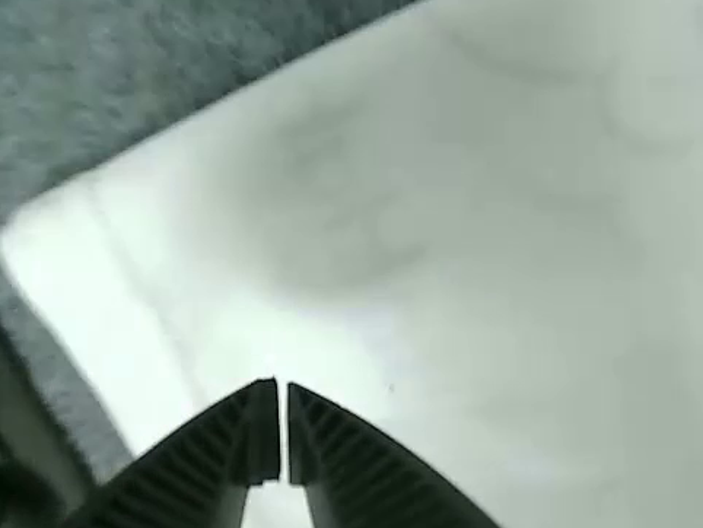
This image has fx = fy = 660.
Input: the camera and pixel (92, 156) more than 0.11 m apart?
A. No
B. Yes
Output: B
Input: the camera and pixel (398, 181) more than 0.27 m apart?
A. Yes
B. No
Output: B
Input: the camera and pixel (358, 374) more than 0.1 m apart?
A. No
B. Yes
Output: B
Input: the camera and pixel (146, 155) more than 0.07 m apart?
A. Yes
B. No
Output: A
Input: the camera and pixel (331, 464) more than 0.044 m apart?
A. No
B. Yes
Output: B
Input: the camera and pixel (165, 349) more than 0.27 m apart?
A. No
B. Yes
Output: A
Input: In this picture, how far from the camera is pixel (512, 149)?
A. 0.15 m
B. 0.09 m
Output: A
